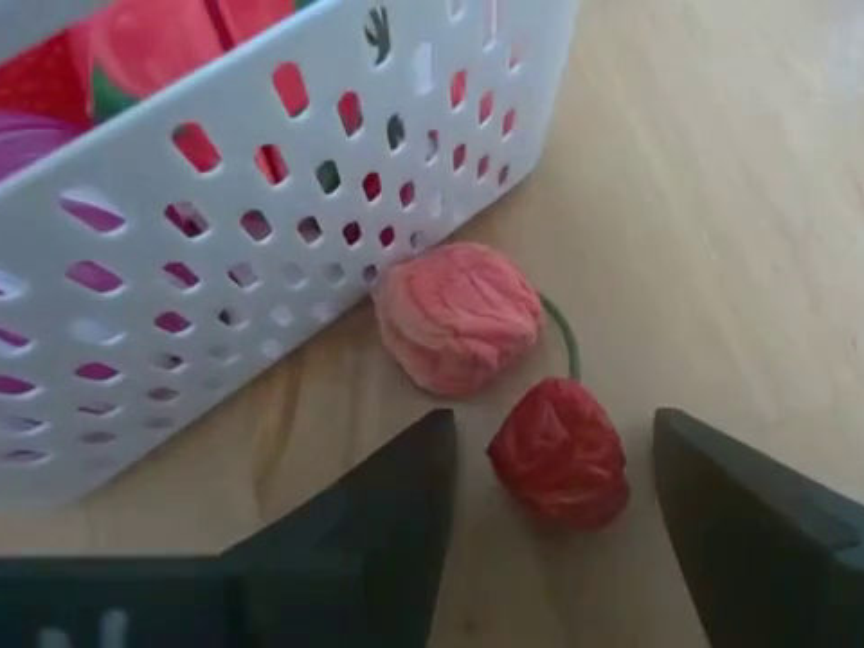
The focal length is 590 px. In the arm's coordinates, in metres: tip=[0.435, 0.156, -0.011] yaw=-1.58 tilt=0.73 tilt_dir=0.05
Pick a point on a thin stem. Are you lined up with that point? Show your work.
Thin stem: at (549, 305)
Going straight down, the gripper lands at: (563, 426)
Error right in the image ≈ -0.002 m
Error up in the image ≈ 0.025 m
Image right, in the arm's axes = (cos(yaw), sin(yaw)) = (cos(-1.58), sin(-1.58)) = (-0.009, -1.000)
Image up, in the arm's axes = (-sin(yaw), cos(yaw)) = (1.000, -0.009)
Move = error right · image right + error up · image up = -0.002 · (-0.009, -1.000) + 0.025 · (1.000, -0.009) = (0.025, 0.002) m
Goal = tip + move = (0.435, 0.156) + (0.025, 0.002) = (0.460, 0.158) m
Distance to move = √(0.025² + 0.002²) = 0.025 m
Lined up (within 0.02 m)? 0.025 ≥ 0.02, so no
